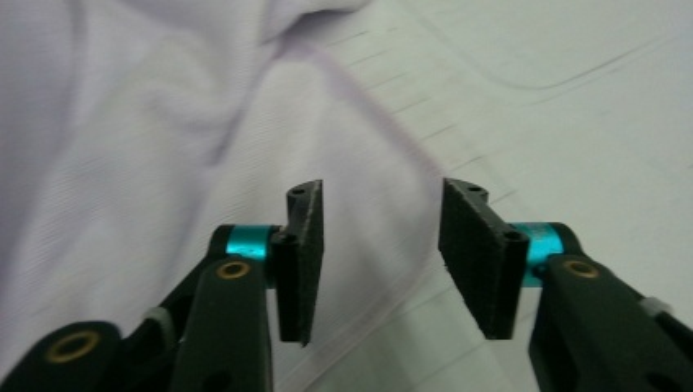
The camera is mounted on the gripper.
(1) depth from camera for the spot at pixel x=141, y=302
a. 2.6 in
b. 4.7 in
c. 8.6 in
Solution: b.
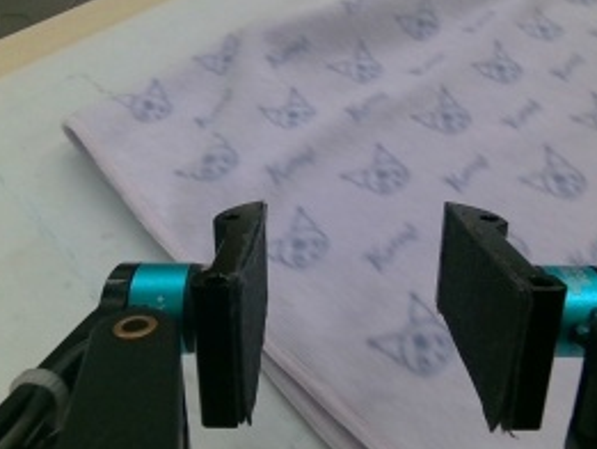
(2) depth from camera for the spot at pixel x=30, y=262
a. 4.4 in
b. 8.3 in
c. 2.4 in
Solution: b.
